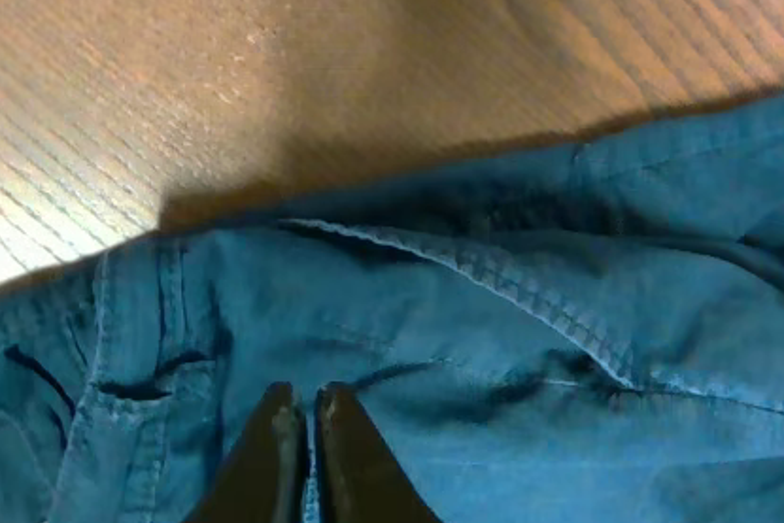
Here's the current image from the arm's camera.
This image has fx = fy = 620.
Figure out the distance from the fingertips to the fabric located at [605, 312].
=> approx 14.0 cm
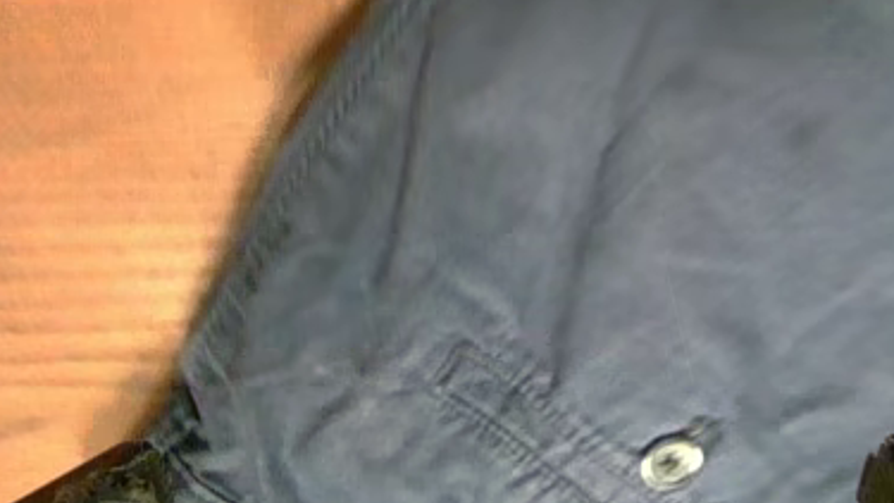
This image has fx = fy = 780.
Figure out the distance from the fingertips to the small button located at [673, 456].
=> approx 14.2 cm
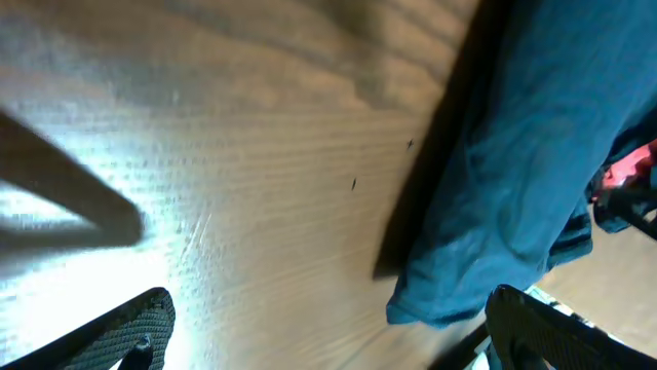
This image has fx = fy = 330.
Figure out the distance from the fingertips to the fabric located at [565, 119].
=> approx 13.7 cm
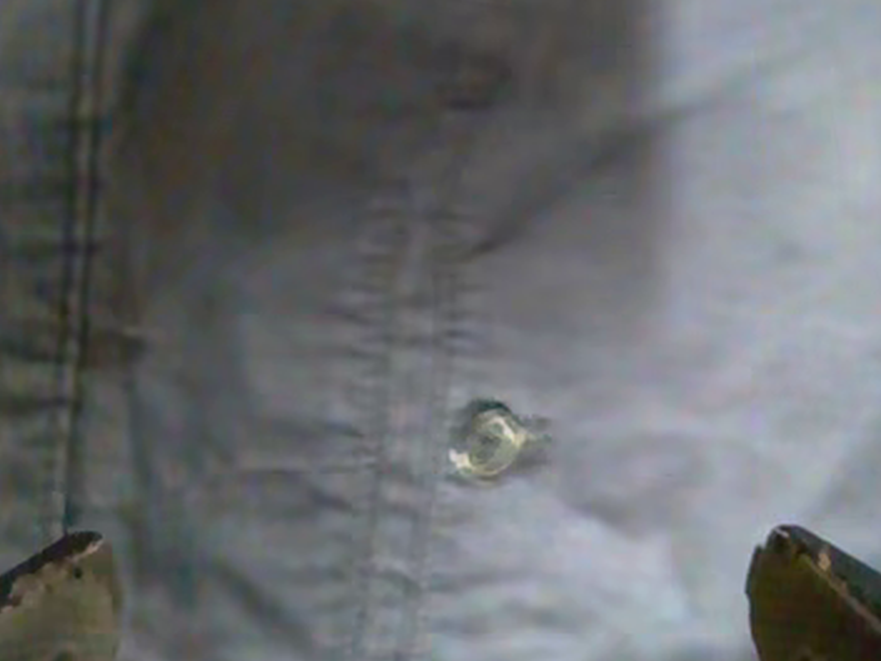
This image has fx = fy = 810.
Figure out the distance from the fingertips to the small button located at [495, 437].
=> approx 9.8 cm
